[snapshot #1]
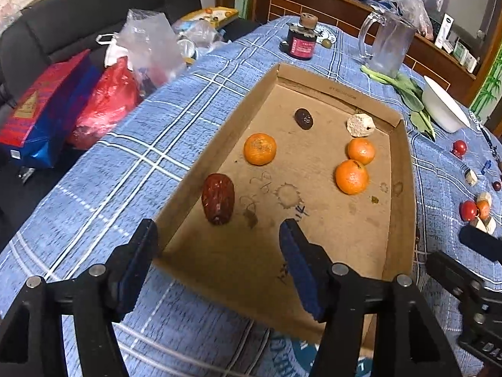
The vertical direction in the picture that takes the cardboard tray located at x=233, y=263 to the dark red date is up.
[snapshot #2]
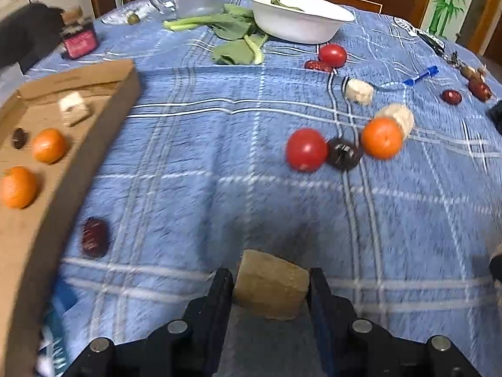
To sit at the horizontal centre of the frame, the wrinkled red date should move right.
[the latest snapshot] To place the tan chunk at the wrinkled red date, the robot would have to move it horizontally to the left in the image.
